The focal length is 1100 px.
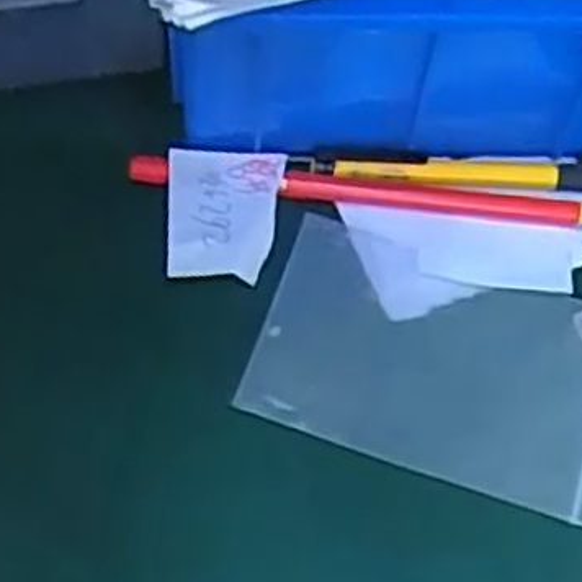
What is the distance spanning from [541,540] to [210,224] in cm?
14.9

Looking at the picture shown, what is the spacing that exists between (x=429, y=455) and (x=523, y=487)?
3.1 centimetres

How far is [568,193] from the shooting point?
15.47 inches

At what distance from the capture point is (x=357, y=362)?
1.185 feet

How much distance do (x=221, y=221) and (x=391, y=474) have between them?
0.338 feet

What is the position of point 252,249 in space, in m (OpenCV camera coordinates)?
(-0.013, -0.014, 0.371)

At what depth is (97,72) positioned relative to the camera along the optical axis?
1.346 feet

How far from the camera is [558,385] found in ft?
1.174

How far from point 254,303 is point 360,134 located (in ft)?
0.239

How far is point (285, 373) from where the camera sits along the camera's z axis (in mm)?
356

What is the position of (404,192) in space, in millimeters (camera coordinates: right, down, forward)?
(40, -35, 390)

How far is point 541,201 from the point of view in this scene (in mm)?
391

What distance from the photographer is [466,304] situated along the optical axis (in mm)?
375

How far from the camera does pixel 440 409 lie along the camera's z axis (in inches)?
13.83

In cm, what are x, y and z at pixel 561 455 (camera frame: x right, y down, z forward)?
(8.6, 5.2, 34.5)

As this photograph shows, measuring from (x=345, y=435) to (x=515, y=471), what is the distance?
55 millimetres

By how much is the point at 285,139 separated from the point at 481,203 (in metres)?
0.073

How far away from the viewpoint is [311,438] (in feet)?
1.141
